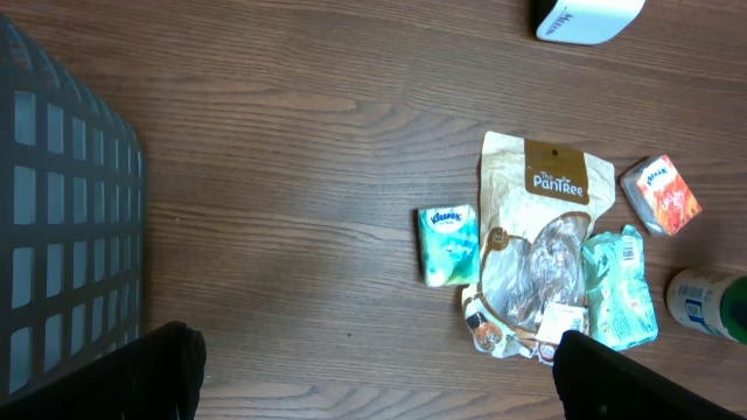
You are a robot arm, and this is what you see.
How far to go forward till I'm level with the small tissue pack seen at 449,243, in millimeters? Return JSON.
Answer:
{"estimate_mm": 239}
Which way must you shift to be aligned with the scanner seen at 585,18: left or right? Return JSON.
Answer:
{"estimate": "right"}
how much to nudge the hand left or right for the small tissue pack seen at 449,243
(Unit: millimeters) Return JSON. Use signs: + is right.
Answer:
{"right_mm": 70}
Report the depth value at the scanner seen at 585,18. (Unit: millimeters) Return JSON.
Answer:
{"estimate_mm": 373}
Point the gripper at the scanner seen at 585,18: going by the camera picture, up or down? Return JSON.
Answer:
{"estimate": "up"}
